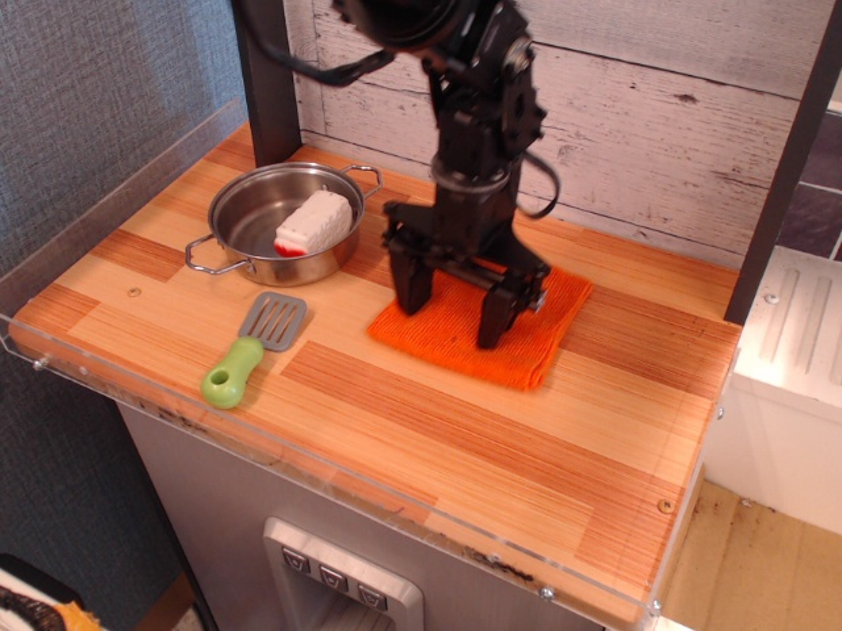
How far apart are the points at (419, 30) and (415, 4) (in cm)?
1.2
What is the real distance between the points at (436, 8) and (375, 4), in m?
0.021
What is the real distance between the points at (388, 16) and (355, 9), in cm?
1.4
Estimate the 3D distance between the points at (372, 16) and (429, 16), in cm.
2.2
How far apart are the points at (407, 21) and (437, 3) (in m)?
0.012
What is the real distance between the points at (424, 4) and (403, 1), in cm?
1.4
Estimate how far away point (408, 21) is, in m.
0.280
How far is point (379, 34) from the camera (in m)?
0.287
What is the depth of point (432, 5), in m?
0.276
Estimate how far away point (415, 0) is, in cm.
27.0
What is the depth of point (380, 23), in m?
0.284
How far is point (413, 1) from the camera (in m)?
0.269
